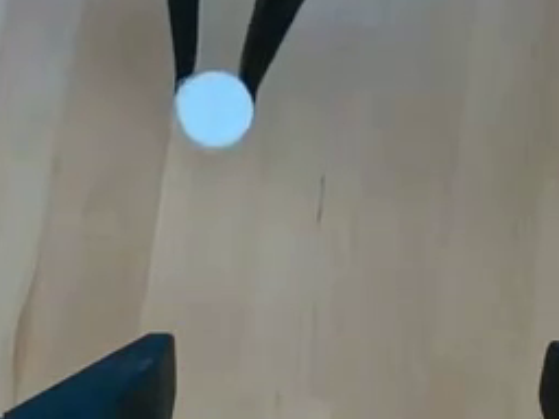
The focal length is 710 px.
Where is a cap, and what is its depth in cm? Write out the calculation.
Position in the image: (215, 110)
Opposite edges: (175, 109), (252, 109)
Size in pixels = 252 - 175 = 77 px
Physical size ≈ 2.7 cm
Depth = focal length * physical size / size in pixels = 710 * 2.7 / 77 = 24.9 cm
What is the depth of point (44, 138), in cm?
31.7
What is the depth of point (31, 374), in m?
0.31
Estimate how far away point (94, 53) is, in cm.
32.3
